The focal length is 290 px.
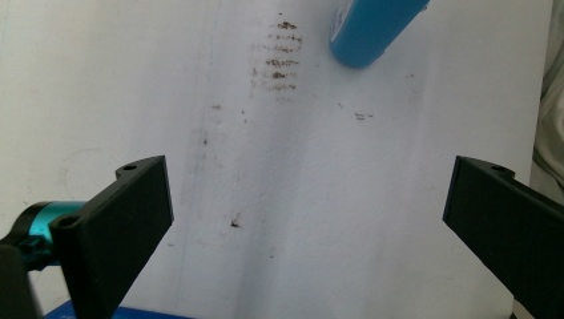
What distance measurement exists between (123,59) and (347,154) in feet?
0.702

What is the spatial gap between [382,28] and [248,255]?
20.3cm

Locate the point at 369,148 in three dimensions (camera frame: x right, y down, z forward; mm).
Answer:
(77, -10, 256)

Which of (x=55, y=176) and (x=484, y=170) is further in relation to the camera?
(x=55, y=176)

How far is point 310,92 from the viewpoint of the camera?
255 mm

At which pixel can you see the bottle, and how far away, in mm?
(375, 29), 188 mm

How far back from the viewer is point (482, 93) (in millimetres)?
260

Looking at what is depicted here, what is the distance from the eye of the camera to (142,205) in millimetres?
81

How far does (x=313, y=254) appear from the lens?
252mm

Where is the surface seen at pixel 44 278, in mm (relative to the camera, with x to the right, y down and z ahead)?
(-202, 101, 244)

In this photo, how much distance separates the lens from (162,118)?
9.87 inches

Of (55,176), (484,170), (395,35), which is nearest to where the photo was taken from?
(484,170)

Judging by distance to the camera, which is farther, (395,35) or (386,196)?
(386,196)

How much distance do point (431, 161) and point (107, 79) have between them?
0.969 ft

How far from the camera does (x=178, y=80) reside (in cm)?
25.2

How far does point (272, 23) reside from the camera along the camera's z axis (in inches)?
10.05

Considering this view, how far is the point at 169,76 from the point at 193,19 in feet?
0.180

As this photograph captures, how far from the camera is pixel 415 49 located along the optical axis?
25.9 centimetres
